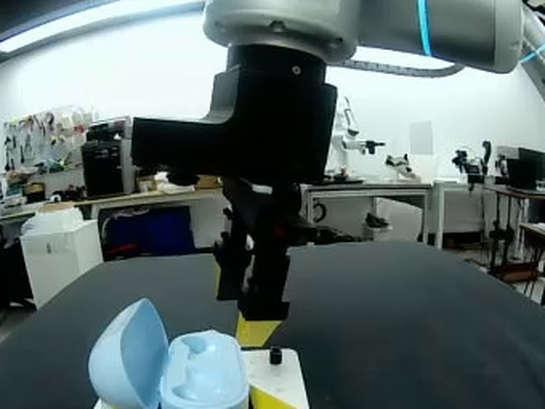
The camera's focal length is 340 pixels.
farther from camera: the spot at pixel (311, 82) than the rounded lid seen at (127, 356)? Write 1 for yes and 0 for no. 1
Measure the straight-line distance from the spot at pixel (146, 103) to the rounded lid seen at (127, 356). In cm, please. Around 320.8 centimeters.
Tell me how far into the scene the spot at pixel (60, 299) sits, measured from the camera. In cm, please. Looks like 42.3 centimeters.
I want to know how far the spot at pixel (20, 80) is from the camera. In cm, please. Maybe 275.4 centimeters.
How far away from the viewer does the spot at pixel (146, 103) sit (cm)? Its depth is about 291.9 centimeters.
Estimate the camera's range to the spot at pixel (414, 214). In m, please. Close to 2.649 meters.
